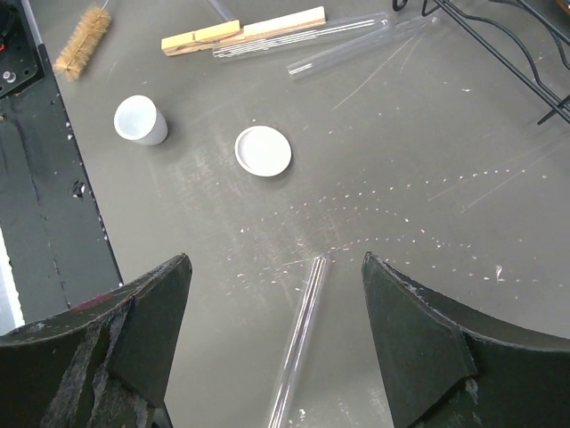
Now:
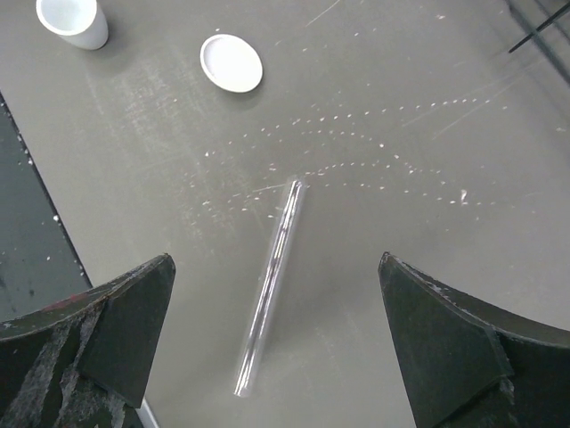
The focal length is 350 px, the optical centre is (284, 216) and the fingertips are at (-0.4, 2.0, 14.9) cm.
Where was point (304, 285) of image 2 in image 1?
[328, 356]
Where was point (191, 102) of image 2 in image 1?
[231, 185]
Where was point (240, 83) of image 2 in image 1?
[270, 167]
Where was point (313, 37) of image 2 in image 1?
[339, 120]
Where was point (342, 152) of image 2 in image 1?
[367, 228]
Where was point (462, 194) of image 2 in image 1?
[497, 270]
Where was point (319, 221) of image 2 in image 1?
[343, 294]
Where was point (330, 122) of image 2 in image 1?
[355, 198]
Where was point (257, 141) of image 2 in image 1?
[287, 218]
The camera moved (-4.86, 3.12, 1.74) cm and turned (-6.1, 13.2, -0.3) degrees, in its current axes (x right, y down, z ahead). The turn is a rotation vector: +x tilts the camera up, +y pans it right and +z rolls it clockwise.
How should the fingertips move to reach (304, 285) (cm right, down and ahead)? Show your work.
Match in image 1: (328, 356)
Lens distortion: small
With the camera's turn undone = (328, 356) rotated by (6.1, -13.2, 0.3) degrees = (246, 314)
Parallax in x = 246 − 304 = -58 px
Pixels from centre = 246 − 284 = -38 px
Depth = (focal length × move right − pixels from centre × move ahead) / parallax = (350 × (-4.86) − (-38) × 1.74) / (-58) = (-1701 − (-66.12)) / (-58) = -1634.88 / (-58) = 28.2 cm
Right of the camera = (x − centre x) × depth / focal length = (304 − 284) × 28.2 / 350 = 1.6 cm
Down from the camera = (y − centre y) × depth / focal length = (285 − 216) × 28.2 / 350 = 5.6 cm
Offset = (right, down, depth) − fingertips = (1.6, 5.6, 28.2) − (-0.4, 2.0, 14.9) = (2.0, 3.6, 13.3) cm
Would closing now pinch that exact spot? no
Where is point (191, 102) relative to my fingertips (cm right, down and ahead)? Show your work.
Match in image 1: (231, 185)
Lens distortion: small
With the camera's turn undone = (231, 185) rotated by (6.1, -13.2, 0.3) degrees = (143, 143)
Parallax in x = 143 − 191 = -48 px
Pixels from centre = 143 − 284 = -141 px
Depth = (focal length × move right − pixels from centre × move ahead) / parallax = (350 × (-4.86) − (-141) × 1.74) / (-48) = (-1701 − (-245.34)) / (-48) = -1455.66 / (-48) = 30.3 cm
Right of the camera = (x − centre x) × depth / focal length = (191 − 284) × 30.3 / 350 = -8.1 cm
Down from the camera = (y − centre y) × depth / focal length = (102 − 216) × 30.3 / 350 = -9.9 cm
Offset = (right, down, depth) − fingertips = (-8.1, -9.9, 30.3) − (-0.4, 2.0, 14.9) = (-7.7, -11.9, 15.4) cm
Would closing now pinch that exact spot? no
